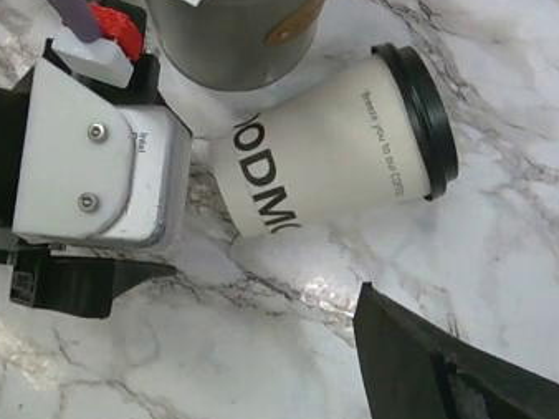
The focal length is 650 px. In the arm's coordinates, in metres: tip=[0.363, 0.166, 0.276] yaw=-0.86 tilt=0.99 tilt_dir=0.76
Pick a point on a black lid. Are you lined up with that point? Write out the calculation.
Black lid: at (425, 136)
Going straight down, the gripper lands at: (220, 302)
Offset right in the picture ~ 0.106 m
Offset up in the picture ~ 0.080 m
Picture right, in the arm's axes = (cos(yaw), sin(yaw)) = (cos(-0.86), sin(-0.86)) = (0.652, -0.758)
Picture up, in the arm's axes = (-sin(yaw), cos(yaw)) = (0.758, 0.652)
Move = offset right * picture right + offset up * picture up = 0.106 * (0.652, -0.758) + 0.080 * (0.758, 0.652) = (0.130, -0.028) m
New position = tip + move = (0.363, 0.166) + (0.130, -0.028) = (0.493, 0.138) m
Distance to move = sqrt(0.130**2 + (-0.028)**2) = 0.133 m
Lined up (within 0.02 m)? 0.133 >= 0.02, so no
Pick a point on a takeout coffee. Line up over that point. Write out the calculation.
Takeout coffee: at (333, 151)
Going straight down, the gripper lands at: (220, 302)
Offset right in the picture ~ 0.062 m
Offset up in the picture ~ 0.077 m
Picture right, in the arm's axes = (cos(yaw), sin(yaw)) = (cos(-0.86), sin(-0.86)) = (0.652, -0.758)
Picture up, in the arm's axes = (-sin(yaw), cos(yaw)) = (0.758, 0.652)
Move = offset right * picture right + offset up * picture up = 0.062 * (0.652, -0.758) + 0.077 * (0.758, 0.652) = (0.099, 0.003) m
New position = tip + move = (0.363, 0.166) + (0.099, 0.003) = (0.462, 0.169) m
Distance to move = sqrt(0.099**2 + 0.003**2) = 0.099 m
Lined up to begin with (within 0.02 m)? 0.099 >= 0.02, so no
